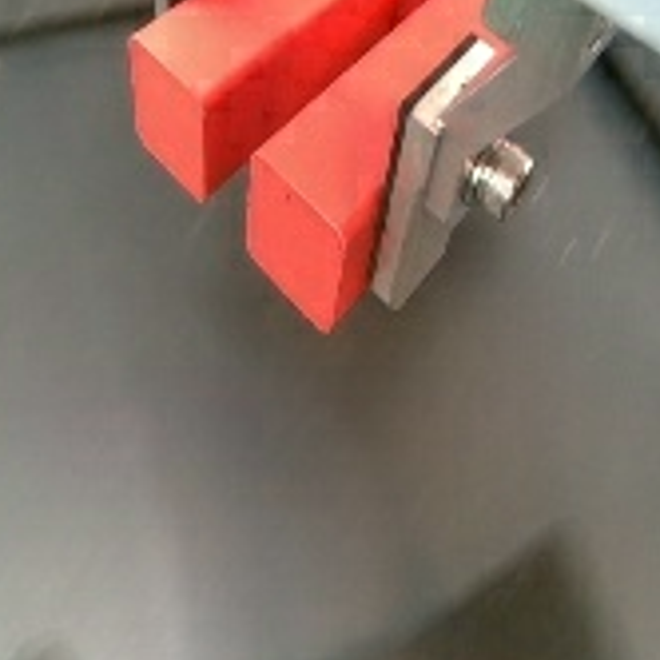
What is the distance between the camera and the surface at (411, 538)?
=> 6.9 in
What is the distance between the camera and the surface at (355, 642)?
=> 6.4 in
What is the distance between the camera and the surface at (49, 101)?
=> 9.1 in
